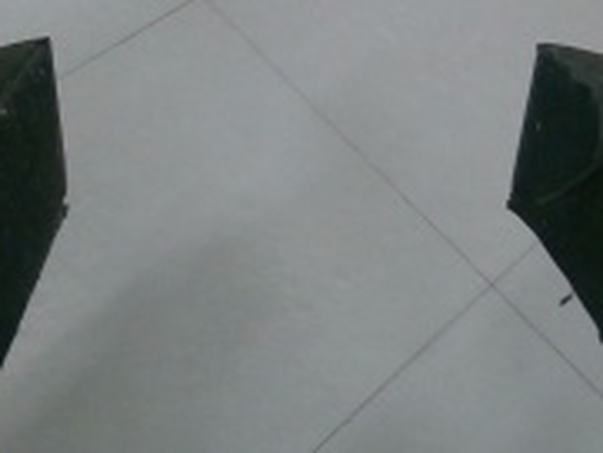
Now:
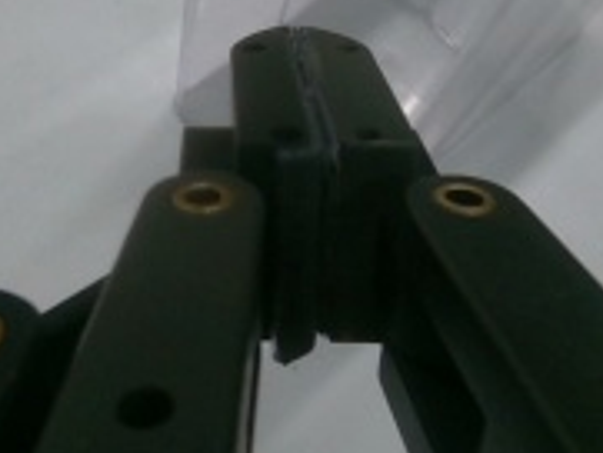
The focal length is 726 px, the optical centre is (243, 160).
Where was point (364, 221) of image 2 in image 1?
on the gripper
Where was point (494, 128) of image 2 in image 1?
out of view
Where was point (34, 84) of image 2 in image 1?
out of view
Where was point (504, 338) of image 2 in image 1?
on the gripper
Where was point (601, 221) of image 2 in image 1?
out of view
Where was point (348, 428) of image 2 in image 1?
out of view
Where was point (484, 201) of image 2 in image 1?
on the gripper
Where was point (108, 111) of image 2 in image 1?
out of view
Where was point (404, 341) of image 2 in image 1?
on the gripper
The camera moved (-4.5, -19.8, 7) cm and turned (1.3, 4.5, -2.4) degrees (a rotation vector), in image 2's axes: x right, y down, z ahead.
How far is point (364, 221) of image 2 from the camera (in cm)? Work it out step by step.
Match in image 1: it moves with the camera, so can't triangulate
Depth ~ 8.9 cm
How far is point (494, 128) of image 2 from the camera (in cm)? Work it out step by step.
Match in image 1: out of view, so can't triangulate
Depth ~ 20.6 cm
